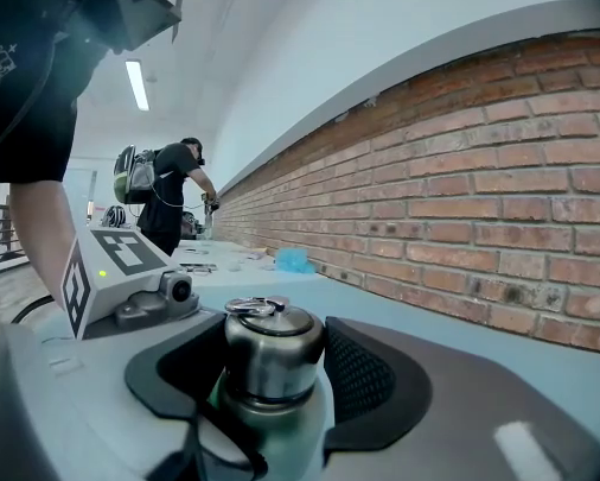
range to the lid at (x=275, y=353) (centimetres):
7
more distant: point (x=231, y=247) or point (x=125, y=236):
point (x=231, y=247)
point (x=167, y=267) depth value (centimetres):
13
depth offset point (x=276, y=278) relative to point (x=428, y=251) (centimetres):
21
point (x=324, y=298) range from camera (centimetres):
49
range to point (x=121, y=139) (centimetres):
211
straight-line distance the lid at (x=275, y=353) to point (x=324, y=298) (centimetres):
44
